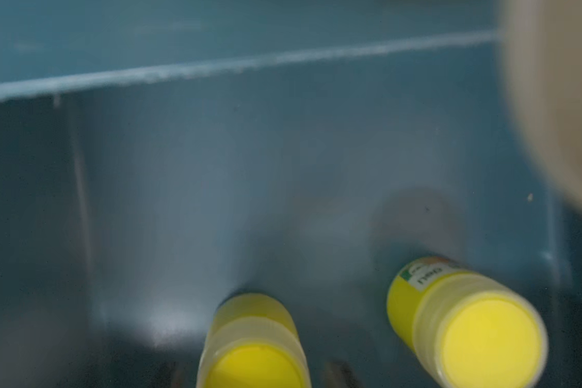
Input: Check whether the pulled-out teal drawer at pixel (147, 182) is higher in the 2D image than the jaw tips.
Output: Yes.
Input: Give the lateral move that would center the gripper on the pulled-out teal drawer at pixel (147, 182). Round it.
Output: Maybe 5cm to the left.
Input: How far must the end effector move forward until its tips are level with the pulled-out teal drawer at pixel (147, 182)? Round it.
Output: Roughly 7cm.
